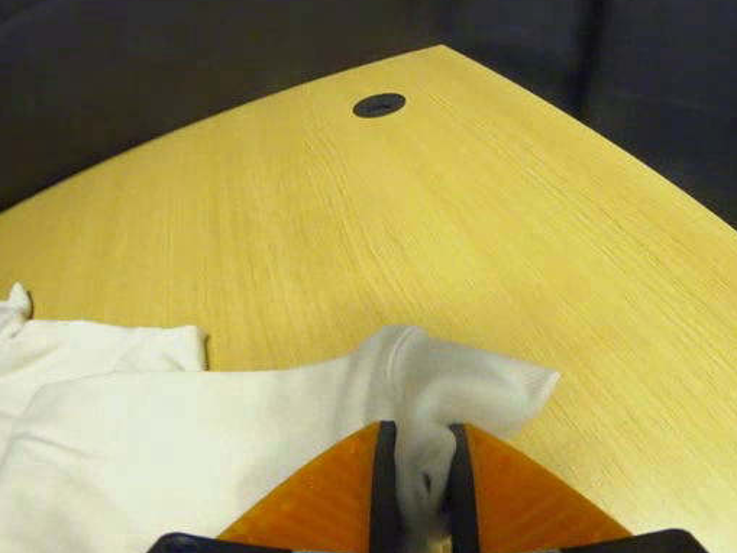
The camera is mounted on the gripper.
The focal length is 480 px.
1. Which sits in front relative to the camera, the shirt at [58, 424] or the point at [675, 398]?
The point at [675, 398]
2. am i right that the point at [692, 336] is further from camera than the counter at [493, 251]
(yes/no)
No
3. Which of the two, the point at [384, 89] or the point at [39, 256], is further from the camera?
The point at [384, 89]
